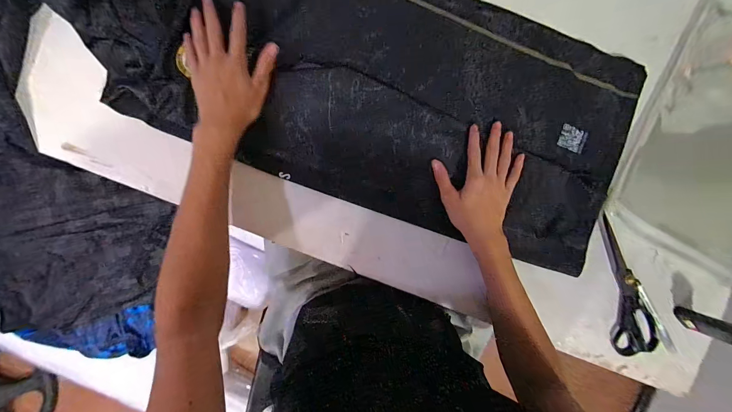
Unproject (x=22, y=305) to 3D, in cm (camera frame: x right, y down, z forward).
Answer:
(-106.2, 30.8, 97.5)

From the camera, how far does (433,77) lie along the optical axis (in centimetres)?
47.0

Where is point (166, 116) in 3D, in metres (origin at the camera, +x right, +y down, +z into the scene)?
(-0.266, -0.120, 0.420)

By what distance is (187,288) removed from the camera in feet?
1.091

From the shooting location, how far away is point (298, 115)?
449 mm

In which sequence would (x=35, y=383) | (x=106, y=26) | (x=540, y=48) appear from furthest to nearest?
(x=35, y=383) → (x=540, y=48) → (x=106, y=26)

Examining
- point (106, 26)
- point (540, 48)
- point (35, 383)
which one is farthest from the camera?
point (35, 383)

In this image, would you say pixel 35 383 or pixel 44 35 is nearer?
pixel 44 35

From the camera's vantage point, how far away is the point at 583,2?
613 mm

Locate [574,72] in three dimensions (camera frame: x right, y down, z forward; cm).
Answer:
(33.0, -21.2, 50.0)

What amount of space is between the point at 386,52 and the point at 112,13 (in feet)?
1.173

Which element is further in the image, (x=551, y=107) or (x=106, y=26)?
(x=551, y=107)

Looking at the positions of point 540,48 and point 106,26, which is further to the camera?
point 540,48

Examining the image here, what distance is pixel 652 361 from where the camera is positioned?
1.650ft

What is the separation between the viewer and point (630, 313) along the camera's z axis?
1.639ft

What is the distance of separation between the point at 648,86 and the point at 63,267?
1.513 m

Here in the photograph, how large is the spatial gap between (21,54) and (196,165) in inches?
11.44

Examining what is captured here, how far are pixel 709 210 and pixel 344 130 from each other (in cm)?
73.3

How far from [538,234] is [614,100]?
244mm

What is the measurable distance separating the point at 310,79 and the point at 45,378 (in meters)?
1.655

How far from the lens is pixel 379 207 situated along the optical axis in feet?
1.560

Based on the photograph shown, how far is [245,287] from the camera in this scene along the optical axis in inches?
46.84

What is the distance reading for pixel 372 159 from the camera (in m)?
0.468
